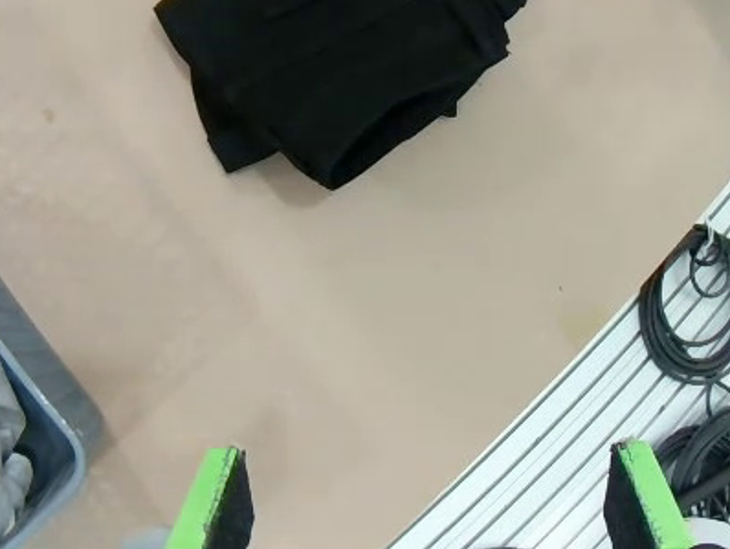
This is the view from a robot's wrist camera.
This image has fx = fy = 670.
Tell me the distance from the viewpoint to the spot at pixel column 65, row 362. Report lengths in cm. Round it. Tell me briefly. The distance between the lens and the spot at pixel column 65, row 362 is 44cm.
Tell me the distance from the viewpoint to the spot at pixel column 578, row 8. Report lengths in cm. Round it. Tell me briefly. The distance between the lens and the spot at pixel column 578, row 8 is 54cm.
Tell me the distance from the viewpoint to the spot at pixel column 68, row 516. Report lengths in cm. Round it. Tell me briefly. The distance between the lens and the spot at pixel column 68, row 516 is 43cm.
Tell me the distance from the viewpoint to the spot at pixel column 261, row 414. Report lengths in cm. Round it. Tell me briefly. The distance between the lens and the spot at pixel column 261, row 414 is 47cm.
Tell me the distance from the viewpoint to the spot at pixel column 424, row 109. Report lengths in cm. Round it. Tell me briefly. The distance between the lens and the spot at pixel column 424, row 109 is 45cm.
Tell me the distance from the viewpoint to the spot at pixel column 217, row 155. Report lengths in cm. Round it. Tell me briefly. The distance between the lens and the spot at pixel column 217, row 155 is 46cm.
